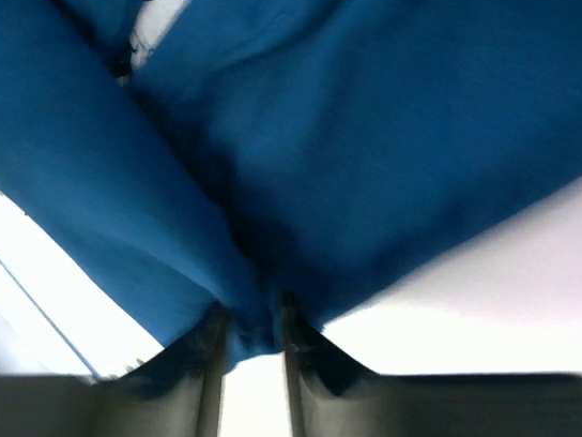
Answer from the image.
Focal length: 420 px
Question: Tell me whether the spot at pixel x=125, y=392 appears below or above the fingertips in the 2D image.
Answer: The spot at pixel x=125, y=392 appears below the fingertips in the 2D image.

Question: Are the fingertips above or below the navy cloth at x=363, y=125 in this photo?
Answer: In the photo, the fingertips are below the navy cloth at x=363, y=125.

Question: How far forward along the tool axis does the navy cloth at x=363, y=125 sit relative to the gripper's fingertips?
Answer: The navy cloth at x=363, y=125 is 0.6 in ahead.

